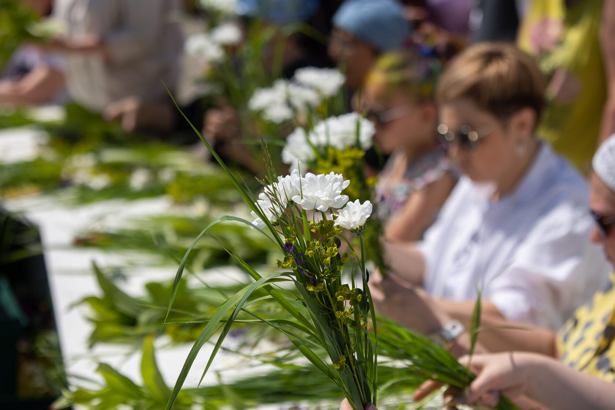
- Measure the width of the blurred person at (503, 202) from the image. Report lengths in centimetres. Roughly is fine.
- 49cm
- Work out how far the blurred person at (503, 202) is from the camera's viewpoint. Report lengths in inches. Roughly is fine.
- 60in
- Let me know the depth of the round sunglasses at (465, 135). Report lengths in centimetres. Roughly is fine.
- 148cm
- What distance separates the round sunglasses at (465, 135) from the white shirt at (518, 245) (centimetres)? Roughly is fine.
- 22cm
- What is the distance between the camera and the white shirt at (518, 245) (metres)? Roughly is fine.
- 1.48m
